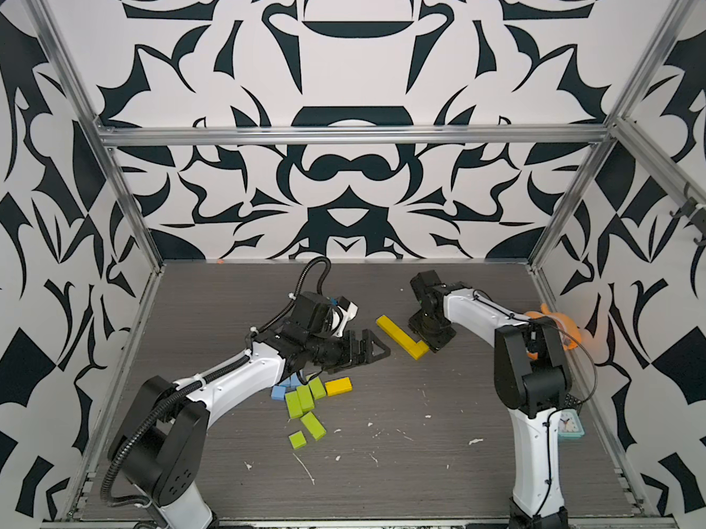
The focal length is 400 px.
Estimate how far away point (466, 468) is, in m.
0.852
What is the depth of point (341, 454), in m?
0.870
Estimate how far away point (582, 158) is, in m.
1.003
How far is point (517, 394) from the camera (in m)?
0.587
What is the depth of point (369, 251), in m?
1.246
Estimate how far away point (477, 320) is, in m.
0.690
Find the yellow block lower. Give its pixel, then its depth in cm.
(333, 388), 95.7 cm
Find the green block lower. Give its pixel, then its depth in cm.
(309, 421), 90.2 cm
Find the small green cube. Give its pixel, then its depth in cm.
(297, 438), 88.0 cm
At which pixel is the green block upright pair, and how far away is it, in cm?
(298, 402), 93.1 cm
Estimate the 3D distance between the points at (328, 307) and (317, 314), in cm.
2.4
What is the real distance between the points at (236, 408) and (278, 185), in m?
0.691
